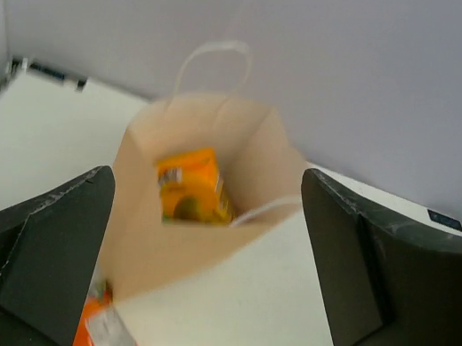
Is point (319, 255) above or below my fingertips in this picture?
below
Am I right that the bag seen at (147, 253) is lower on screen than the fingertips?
yes
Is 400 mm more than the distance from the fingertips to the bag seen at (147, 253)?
yes
